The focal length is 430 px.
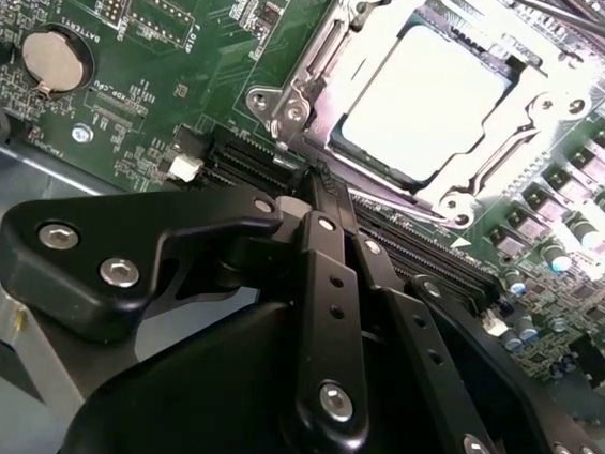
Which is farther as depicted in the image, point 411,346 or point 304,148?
point 304,148

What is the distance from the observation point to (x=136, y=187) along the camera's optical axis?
0.569 ft

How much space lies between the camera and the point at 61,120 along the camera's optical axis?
0.16m

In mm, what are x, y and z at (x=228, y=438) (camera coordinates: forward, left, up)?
(61, 11, -30)

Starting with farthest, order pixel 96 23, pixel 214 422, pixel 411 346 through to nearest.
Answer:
pixel 96 23 → pixel 411 346 → pixel 214 422

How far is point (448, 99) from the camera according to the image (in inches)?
5.53

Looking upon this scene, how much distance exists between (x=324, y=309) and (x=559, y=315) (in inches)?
6.86

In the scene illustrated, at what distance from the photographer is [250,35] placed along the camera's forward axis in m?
0.14

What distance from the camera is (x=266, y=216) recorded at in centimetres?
11.1

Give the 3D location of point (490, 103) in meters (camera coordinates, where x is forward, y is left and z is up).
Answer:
(0.142, -0.063, 0.041)

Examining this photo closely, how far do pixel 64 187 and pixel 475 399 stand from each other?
158 millimetres

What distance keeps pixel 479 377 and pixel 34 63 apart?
165 mm

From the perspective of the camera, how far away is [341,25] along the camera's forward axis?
129 millimetres

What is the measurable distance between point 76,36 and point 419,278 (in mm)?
136

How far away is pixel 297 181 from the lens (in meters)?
0.17

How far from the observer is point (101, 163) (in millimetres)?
167

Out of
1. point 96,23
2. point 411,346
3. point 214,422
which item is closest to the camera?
point 214,422

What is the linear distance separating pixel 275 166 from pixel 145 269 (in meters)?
0.09

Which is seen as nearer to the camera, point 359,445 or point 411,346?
point 359,445

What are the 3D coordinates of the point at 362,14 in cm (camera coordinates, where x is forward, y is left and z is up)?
(12.8, -1.8, 6.5)

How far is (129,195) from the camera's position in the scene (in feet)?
0.30
